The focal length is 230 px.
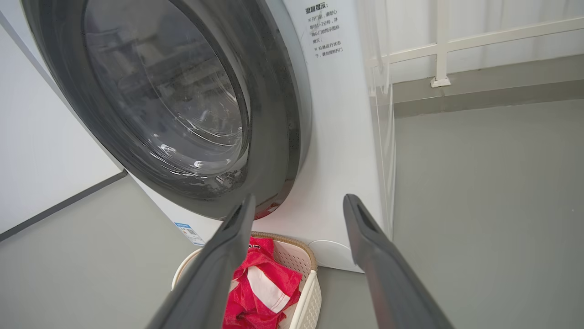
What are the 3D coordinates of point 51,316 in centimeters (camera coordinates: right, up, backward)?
(-79.1, -50.5, -67.7)

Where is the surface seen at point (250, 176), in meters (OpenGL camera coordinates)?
(-0.063, -0.021, -0.345)

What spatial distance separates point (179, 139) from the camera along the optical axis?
47.5 cm

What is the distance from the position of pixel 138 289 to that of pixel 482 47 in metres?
1.549

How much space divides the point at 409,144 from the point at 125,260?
1113mm

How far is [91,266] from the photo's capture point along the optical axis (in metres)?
0.815

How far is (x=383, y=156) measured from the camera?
32.6 centimetres

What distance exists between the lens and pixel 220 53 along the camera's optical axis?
0.245m

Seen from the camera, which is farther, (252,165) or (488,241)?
(488,241)

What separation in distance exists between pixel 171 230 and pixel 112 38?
0.688m

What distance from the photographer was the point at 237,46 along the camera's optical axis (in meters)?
0.224

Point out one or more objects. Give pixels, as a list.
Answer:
- pale wall (41,151)

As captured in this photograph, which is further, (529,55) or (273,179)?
(529,55)

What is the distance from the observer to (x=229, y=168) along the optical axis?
1.289 feet

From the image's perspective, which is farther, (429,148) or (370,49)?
(429,148)

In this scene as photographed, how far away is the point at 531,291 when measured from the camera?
36.7 cm

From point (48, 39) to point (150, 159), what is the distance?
0.252m

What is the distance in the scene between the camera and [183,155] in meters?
0.465
